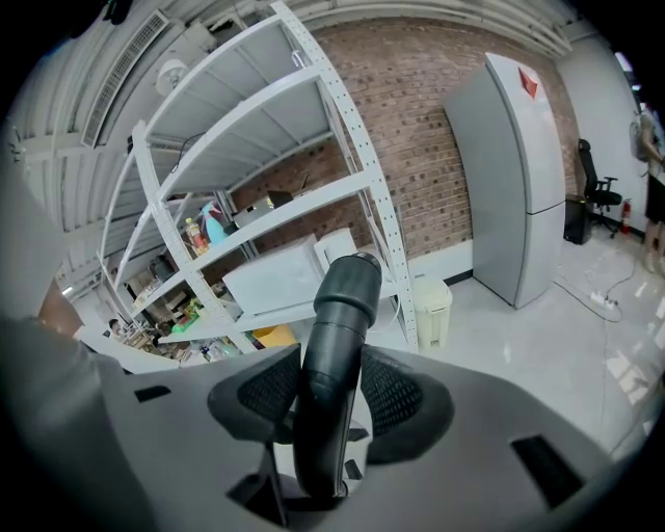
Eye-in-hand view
(1) Is the point at (466, 266) nearer to the camera than the point at (310, 282), or the other way round? Tell me briefly.
Solution: The point at (310, 282) is nearer.
(2) Looking at this photo, what's the depth of the point at (222, 205)? Tell me briefly.
Solution: The camera is 103.9 cm from the point at (222, 205).
(3) Can you tell if the point at (424, 186) is more than 76 cm away from the camera?
Solution: Yes
